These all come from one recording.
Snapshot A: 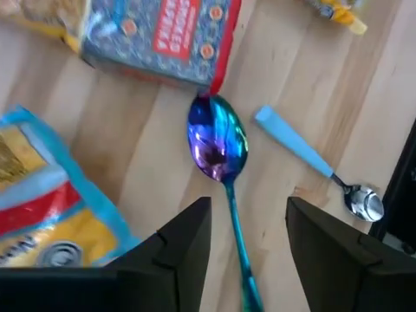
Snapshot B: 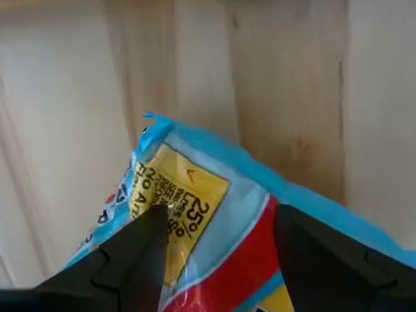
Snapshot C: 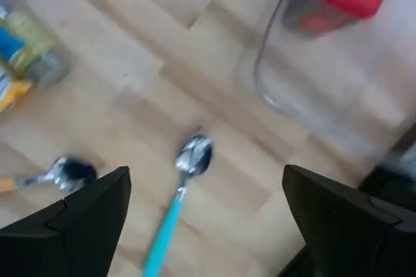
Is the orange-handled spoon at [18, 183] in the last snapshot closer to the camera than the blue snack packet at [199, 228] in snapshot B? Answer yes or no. No.
